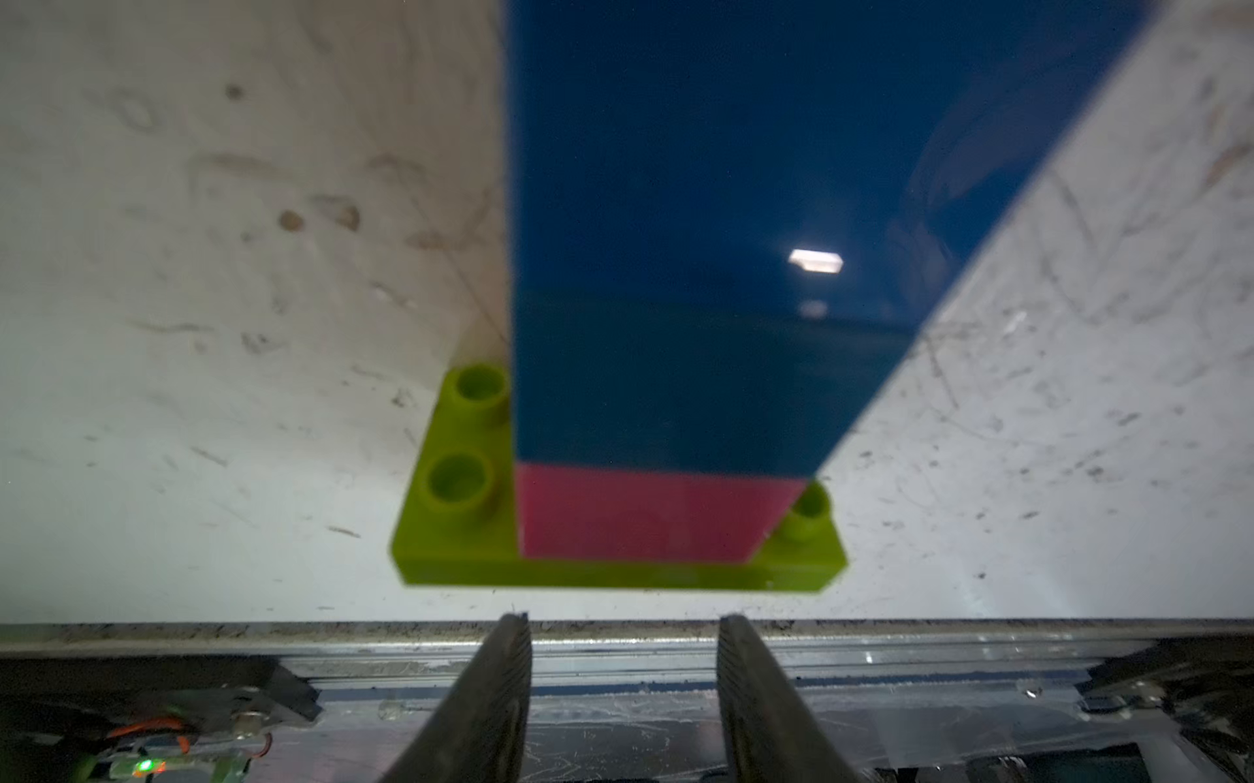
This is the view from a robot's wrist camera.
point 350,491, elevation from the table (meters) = 0.000
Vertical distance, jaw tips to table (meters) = 0.026
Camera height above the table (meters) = 0.057
